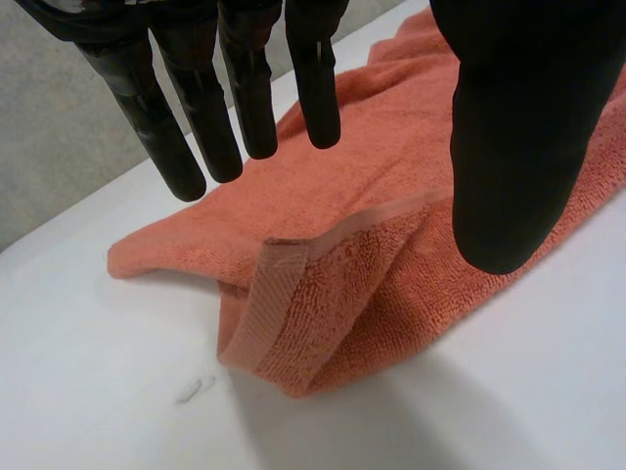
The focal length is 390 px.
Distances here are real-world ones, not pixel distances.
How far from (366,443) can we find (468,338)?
0.07 metres

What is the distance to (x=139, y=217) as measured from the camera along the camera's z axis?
0.50 meters

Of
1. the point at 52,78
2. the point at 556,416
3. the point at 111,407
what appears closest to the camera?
the point at 556,416

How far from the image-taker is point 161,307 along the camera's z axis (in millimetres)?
317

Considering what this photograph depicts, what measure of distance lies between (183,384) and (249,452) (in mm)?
76

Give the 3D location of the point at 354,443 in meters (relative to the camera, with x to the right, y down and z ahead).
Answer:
(0.018, 0.091, 0.170)

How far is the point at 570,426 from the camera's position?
0.15m

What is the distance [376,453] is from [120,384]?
0.19 meters

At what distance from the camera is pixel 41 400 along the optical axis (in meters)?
0.29

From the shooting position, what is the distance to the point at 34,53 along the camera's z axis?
568 millimetres

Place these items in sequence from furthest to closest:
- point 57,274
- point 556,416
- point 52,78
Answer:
point 52,78
point 57,274
point 556,416

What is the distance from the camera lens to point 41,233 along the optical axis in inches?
24.45

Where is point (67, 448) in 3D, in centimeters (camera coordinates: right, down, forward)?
(-15.4, 13.2, 23.8)

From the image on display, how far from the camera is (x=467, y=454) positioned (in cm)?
15.3

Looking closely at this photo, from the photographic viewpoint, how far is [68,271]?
458mm

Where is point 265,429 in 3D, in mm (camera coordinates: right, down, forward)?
(-24, 95, 191)

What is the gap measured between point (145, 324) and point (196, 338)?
6.7cm

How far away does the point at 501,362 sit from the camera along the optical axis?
175 millimetres

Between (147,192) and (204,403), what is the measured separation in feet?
1.37

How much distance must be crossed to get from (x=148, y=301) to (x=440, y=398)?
0.26 metres

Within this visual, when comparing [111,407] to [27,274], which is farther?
[27,274]

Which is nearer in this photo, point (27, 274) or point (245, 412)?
point (245, 412)

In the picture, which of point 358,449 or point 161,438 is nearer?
point 358,449
